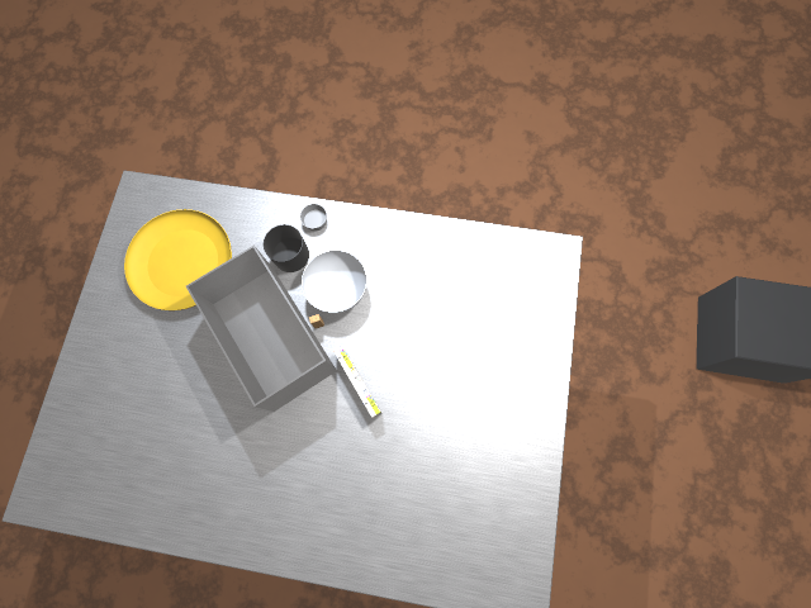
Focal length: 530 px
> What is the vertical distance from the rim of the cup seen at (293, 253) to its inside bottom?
2.7 inches
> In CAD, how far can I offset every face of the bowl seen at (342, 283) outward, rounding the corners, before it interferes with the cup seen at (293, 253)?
1.0 inches
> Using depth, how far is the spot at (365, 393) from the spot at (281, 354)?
8.4 inches
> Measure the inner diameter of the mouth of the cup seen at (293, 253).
3.3 inches
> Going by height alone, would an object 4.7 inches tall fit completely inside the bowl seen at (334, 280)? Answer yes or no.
no
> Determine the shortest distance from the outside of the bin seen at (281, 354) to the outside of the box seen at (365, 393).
0.6 inches
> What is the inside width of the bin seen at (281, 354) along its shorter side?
5.9 inches
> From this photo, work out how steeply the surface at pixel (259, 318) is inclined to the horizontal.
0 deg
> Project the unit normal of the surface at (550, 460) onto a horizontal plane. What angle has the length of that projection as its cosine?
90 deg
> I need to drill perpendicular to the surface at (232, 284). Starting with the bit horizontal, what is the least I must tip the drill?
1 deg
